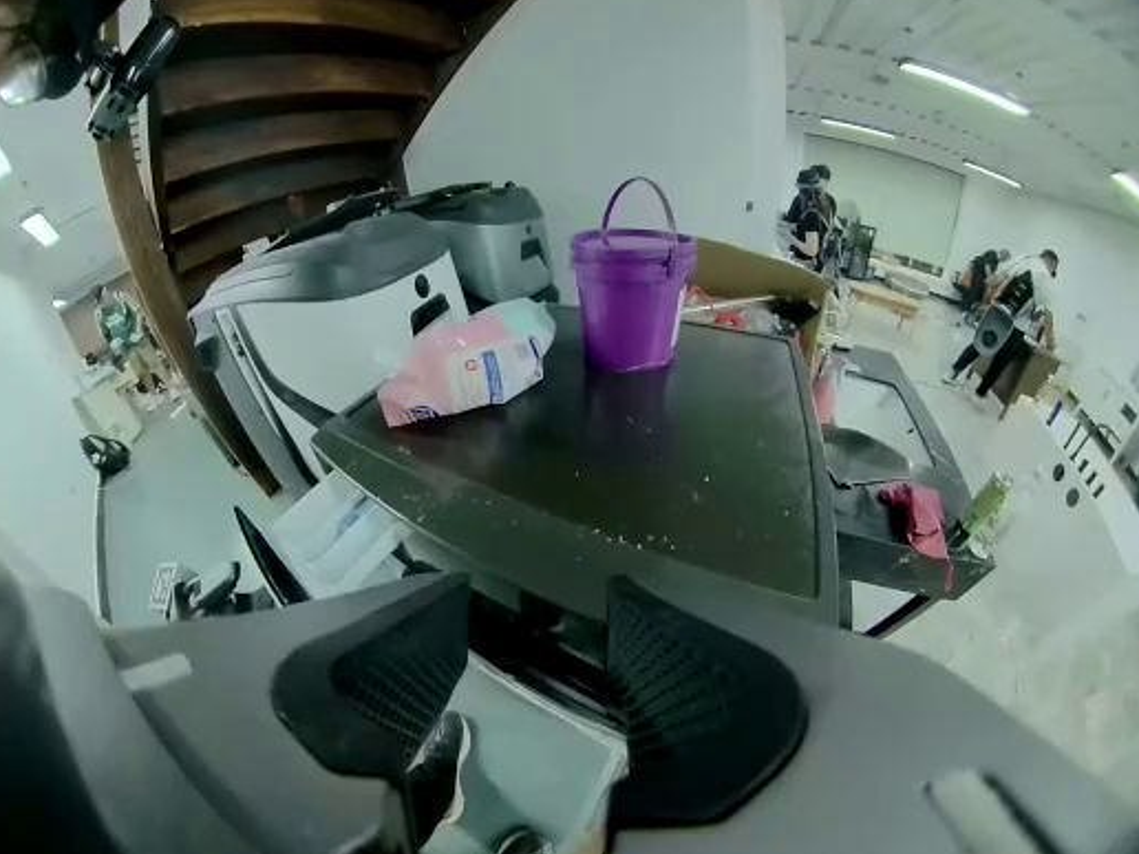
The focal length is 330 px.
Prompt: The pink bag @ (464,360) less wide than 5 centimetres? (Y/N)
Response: N

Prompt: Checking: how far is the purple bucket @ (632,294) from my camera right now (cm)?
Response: It's roughly 38.1 centimetres from the lens.

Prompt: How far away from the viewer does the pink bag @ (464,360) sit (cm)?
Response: Close to 36.6 centimetres.

